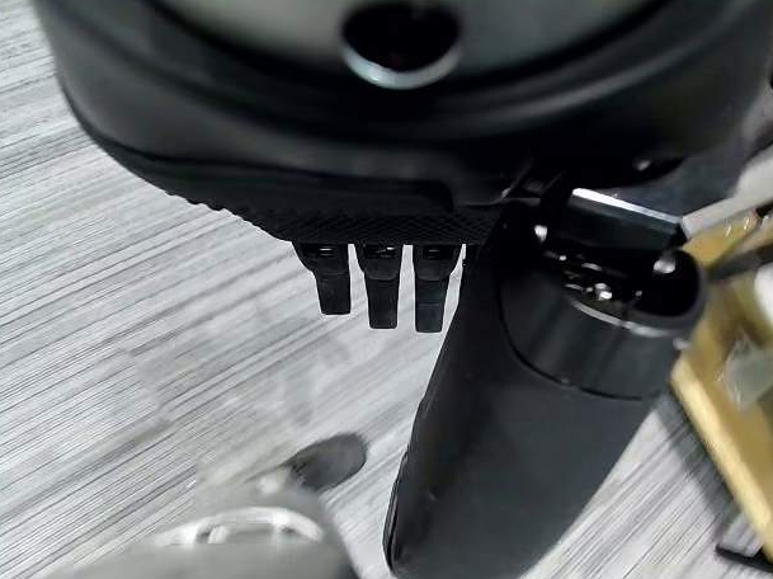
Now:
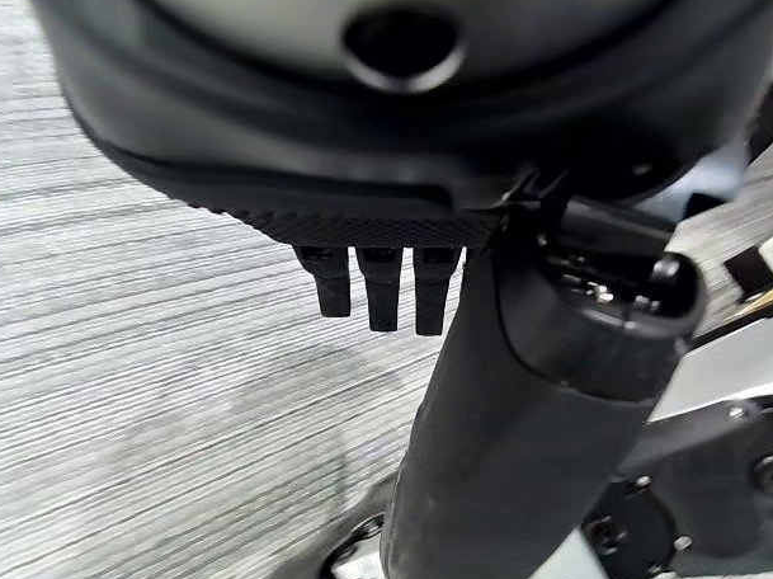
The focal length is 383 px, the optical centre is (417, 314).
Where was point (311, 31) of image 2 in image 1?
on the gripper
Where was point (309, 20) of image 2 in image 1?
on the gripper
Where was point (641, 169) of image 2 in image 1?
on the gripper
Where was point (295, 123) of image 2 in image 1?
on the gripper
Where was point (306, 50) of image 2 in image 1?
on the gripper
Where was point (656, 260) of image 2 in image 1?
on the gripper
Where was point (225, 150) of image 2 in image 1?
on the gripper
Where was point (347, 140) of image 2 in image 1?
on the gripper
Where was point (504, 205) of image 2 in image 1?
on the gripper
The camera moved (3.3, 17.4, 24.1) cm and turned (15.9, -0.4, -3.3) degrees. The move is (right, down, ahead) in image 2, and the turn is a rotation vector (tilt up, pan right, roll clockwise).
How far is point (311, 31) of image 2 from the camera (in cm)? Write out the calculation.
Same point in image 1: it moves with the camera, so can't triangulate
Depth by eye ~ 4.1 cm
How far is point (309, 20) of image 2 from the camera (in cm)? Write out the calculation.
Same point in image 1: it moves with the camera, so can't triangulate
Depth by eye ~ 4.0 cm
